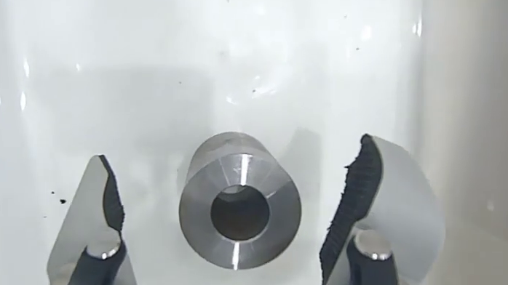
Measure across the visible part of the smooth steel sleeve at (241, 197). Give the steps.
Real size ≈ 3.8 cm
Edges: (192, 247), (277, 162)
Size in pixels = √((277 − 192)² + (247 − 162)²) = 120 px
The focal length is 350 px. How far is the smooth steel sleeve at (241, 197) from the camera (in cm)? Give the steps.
Distance = focal length × real size ÷ size in pixels = 350 × 3.8 ÷ 120 = 11.1 cm
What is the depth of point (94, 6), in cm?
13.9
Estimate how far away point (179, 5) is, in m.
0.140
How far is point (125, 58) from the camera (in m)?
0.144
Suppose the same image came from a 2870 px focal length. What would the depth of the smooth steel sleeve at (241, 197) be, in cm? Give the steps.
Distance = focal length × real size ÷ size in pixels = 2870 × 3.8 ÷ 120 = 90.9 cm
